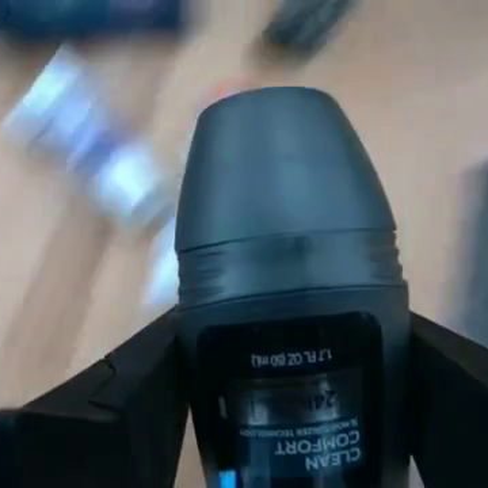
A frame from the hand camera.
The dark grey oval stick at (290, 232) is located 4.1 centimeters from the end effector's fingertips.
